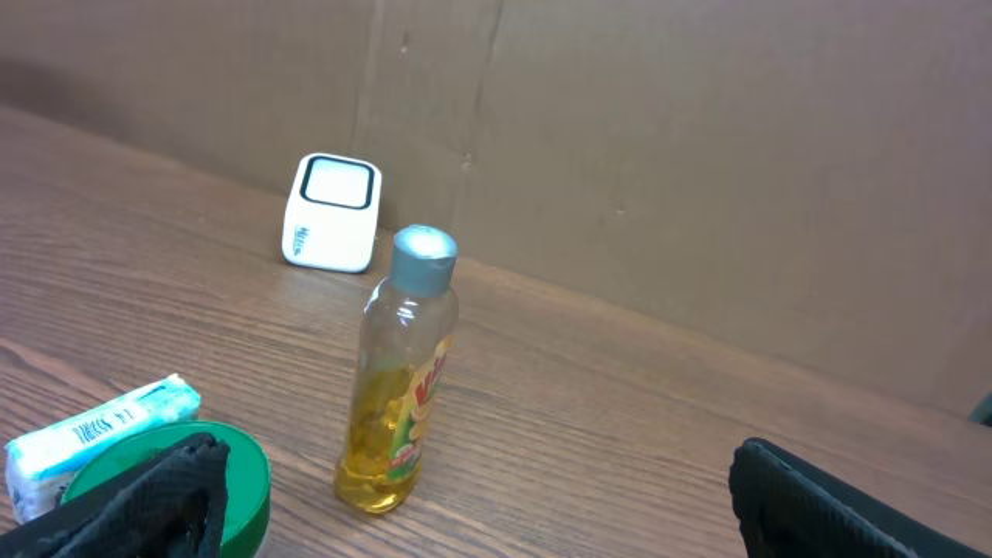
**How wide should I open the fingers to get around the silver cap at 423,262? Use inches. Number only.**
1.1

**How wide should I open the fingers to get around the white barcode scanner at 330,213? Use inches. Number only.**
3.6

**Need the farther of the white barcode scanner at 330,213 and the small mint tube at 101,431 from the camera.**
white barcode scanner

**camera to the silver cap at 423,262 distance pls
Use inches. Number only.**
9.1

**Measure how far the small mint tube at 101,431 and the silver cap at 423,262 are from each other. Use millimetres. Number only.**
170

